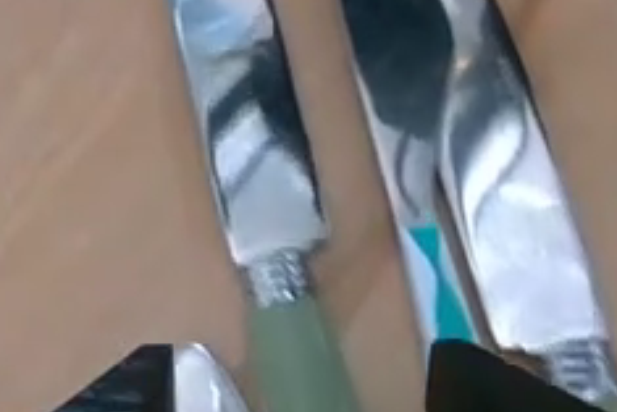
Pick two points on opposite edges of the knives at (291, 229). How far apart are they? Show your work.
True span ≈ 1.7 cm
Opposite edges: (228, 246), (327, 220)
Apparent span = √((327 - 228)² + (246 - 220)²) = 102 px
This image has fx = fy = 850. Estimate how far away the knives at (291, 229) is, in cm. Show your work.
Distance from the camera = focal length × true span / apparent span = 850 × 1.7 / 102 = 14.2 cm
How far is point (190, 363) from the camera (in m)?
0.139
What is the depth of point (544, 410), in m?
0.081
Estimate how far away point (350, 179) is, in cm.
14.8
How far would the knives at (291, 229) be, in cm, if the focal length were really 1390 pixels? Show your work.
Distance from the camera = focal length × true span / apparent span = 1390 × 1.7 / 102 = 23.2 cm
